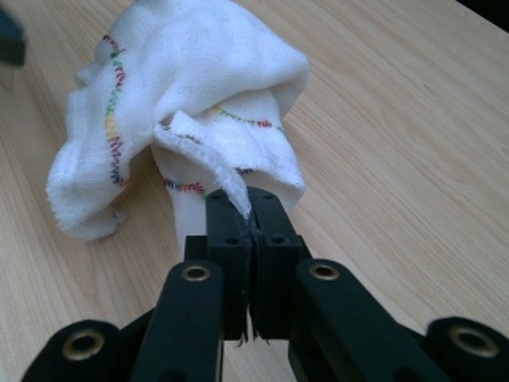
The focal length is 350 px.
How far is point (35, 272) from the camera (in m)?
0.151
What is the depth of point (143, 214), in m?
0.176
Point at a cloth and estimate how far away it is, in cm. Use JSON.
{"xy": [193, 80], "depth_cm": 12.6}
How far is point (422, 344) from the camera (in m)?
0.057
